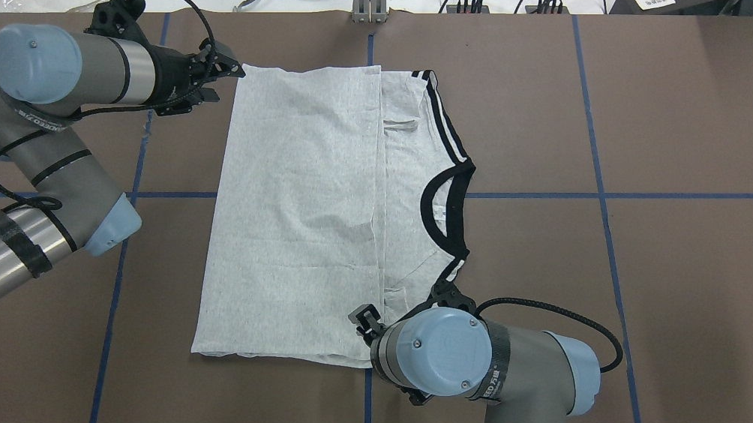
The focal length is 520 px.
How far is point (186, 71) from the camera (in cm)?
67.7
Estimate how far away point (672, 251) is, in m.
0.863
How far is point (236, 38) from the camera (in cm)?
101.8
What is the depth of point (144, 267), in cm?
84.9
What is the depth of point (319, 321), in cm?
79.9
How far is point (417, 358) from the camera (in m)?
0.450
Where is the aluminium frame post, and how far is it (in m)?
(368, 5), 0.992 m
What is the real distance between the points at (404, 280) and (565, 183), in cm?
33.6
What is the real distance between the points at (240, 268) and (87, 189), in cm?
28.0
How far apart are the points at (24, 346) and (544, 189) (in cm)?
86.8
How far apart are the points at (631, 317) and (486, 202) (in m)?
0.295
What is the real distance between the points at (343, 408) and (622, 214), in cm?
56.2
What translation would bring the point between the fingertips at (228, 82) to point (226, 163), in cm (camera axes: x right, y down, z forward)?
-3.3, 10.6, 10.5
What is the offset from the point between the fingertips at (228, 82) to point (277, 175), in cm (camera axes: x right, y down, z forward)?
5.9, 12.8, 9.0
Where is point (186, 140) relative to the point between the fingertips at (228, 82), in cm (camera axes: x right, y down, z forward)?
-11.0, 6.2, 12.0
